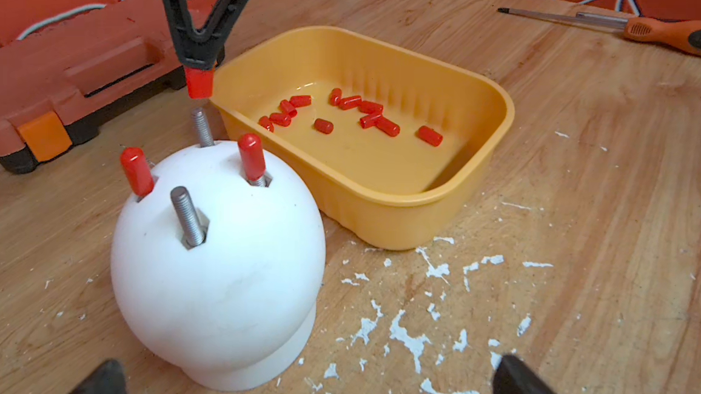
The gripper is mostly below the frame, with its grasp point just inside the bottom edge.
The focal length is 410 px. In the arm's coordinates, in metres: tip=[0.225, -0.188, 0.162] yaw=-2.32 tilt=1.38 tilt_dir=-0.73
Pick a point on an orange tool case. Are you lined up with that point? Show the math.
Orange tool case: at (68, 79)
Going straight down, the gripper lands: below the picture
Offset right in the picture ≈ -0.253 m
Offset up in the picture ≈ 0.330 m
Picture right, in the arm's axes = (cos(yaw), sin(yaw)) = (cos(-2.32), sin(-2.32)) = (-0.681, -0.732)
Picture up, in the arm's axes = (-sin(yaw), cos(yaw)) = (0.732, -0.681)
Move = offset right × picture right + offset up × picture up = -0.253 × (-0.681, -0.732) + 0.330 × (0.732, -0.681) = (0.414, -0.040) m
New position = tip + move = (0.225, -0.188) + (0.414, -0.040) = (0.639, -0.228) m
Length of the move = √(0.414² + (-0.040)²) = 0.416 m
Lined up (within 0.02 m)? 0.416 ≥ 0.02, so no
